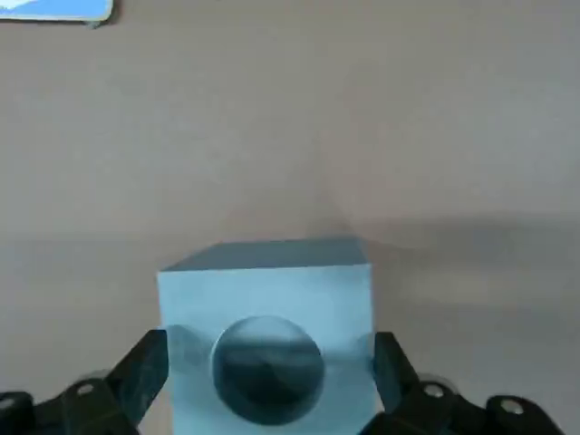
In image space, the end effector points at the grey cube-shaped block @ x=272, y=362 after moving down.
